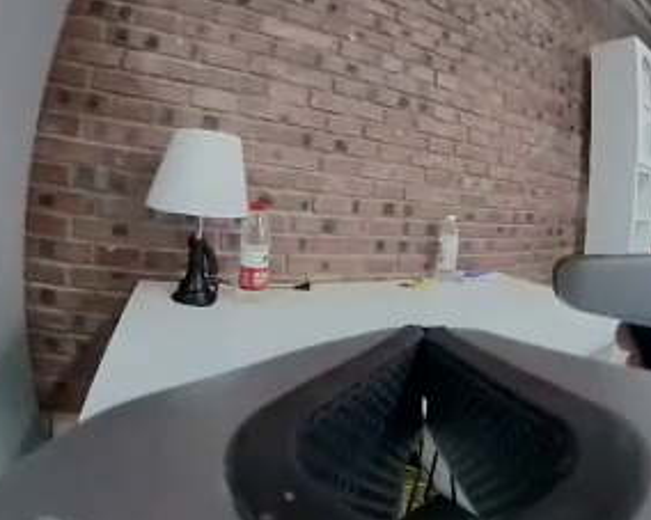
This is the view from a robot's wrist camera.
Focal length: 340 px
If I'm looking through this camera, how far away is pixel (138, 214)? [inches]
33.2 in
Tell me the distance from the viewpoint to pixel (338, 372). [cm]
9.1 cm
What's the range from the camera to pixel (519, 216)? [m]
1.316 m
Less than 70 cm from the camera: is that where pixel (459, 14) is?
no
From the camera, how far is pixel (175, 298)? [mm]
775 mm
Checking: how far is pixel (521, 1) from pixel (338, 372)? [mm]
1742 mm
